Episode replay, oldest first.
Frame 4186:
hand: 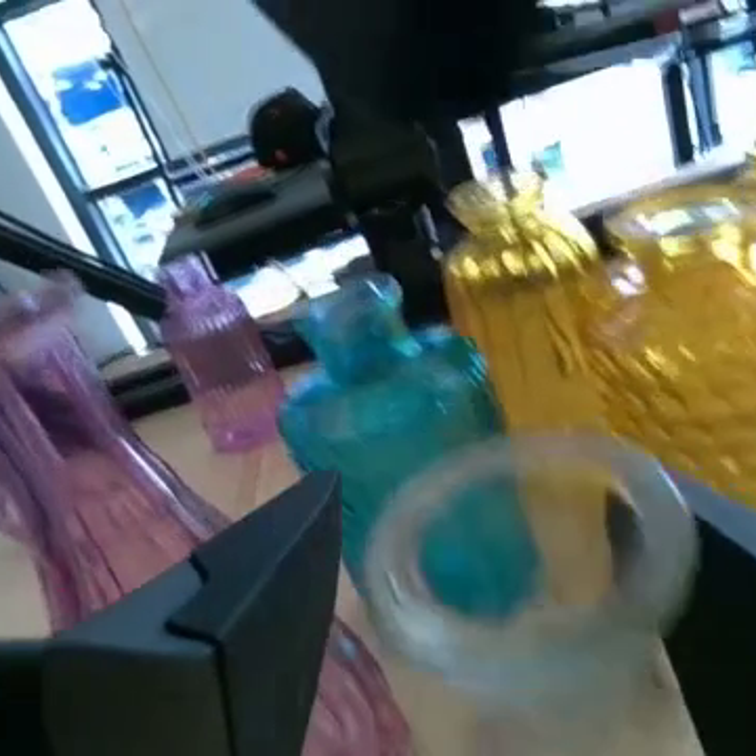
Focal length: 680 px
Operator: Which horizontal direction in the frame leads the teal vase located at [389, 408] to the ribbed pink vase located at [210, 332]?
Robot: left
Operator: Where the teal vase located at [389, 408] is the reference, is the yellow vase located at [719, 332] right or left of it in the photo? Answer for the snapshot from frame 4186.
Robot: right
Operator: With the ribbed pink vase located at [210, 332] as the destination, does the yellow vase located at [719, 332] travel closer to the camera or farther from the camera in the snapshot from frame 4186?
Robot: farther
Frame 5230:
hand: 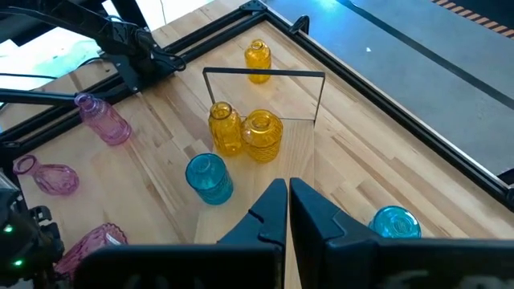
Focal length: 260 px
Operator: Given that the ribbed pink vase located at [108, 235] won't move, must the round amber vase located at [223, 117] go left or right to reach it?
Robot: left
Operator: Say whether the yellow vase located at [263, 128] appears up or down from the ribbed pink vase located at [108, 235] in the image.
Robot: up
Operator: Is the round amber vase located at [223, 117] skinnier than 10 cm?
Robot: yes
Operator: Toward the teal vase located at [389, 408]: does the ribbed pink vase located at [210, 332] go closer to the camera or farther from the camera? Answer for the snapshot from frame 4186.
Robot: closer
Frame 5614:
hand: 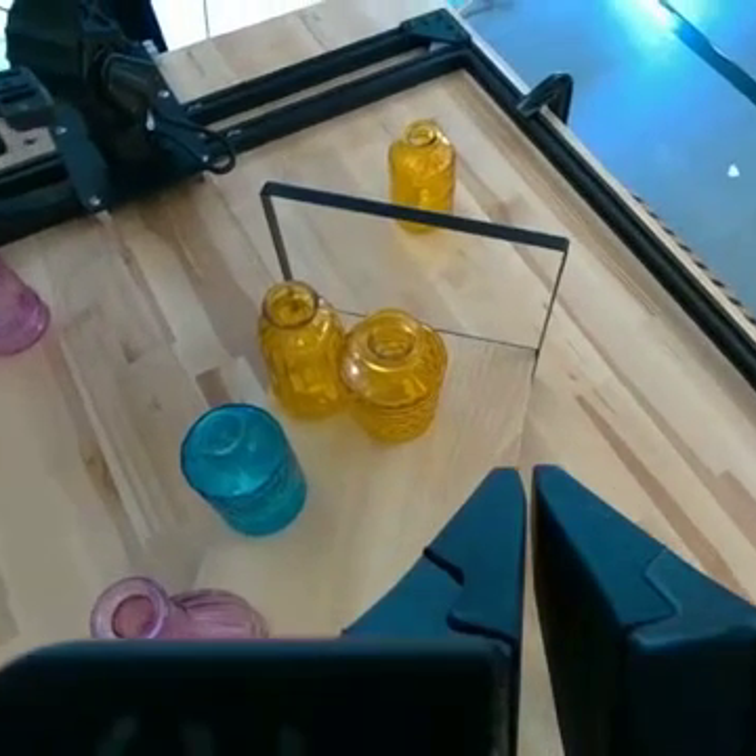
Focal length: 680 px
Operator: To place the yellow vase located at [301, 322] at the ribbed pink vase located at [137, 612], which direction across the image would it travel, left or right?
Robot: left
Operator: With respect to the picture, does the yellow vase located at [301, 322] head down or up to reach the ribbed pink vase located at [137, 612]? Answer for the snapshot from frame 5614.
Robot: down
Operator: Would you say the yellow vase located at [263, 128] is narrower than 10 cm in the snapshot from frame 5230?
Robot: yes
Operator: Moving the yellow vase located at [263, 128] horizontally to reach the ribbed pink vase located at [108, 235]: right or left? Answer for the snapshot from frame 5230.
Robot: left
